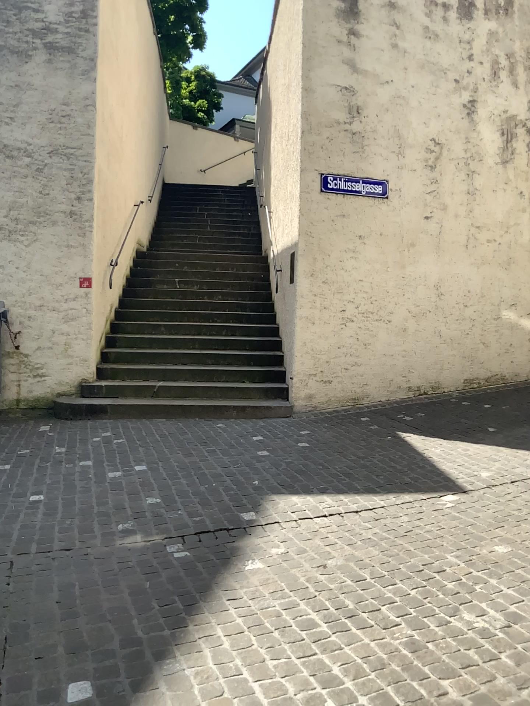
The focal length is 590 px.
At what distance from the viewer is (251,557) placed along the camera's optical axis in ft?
10.7

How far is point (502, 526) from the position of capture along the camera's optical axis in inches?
142

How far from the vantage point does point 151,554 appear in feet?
10.8

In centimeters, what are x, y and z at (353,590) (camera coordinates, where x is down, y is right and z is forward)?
(115, 42, 283)

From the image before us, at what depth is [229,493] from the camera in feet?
14.2

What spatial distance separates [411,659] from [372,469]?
2.56 metres

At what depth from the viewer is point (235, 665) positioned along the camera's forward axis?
2240 mm

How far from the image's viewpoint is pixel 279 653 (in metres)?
2.31

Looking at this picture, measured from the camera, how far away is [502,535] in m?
3.46

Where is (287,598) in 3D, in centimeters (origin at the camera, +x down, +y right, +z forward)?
(117, 10, 277)

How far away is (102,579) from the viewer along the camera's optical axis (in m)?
3.00

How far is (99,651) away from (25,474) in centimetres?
264

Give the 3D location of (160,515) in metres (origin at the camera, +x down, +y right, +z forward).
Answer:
(1.09, -0.70, 3.90)

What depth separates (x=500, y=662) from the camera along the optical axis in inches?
89.6
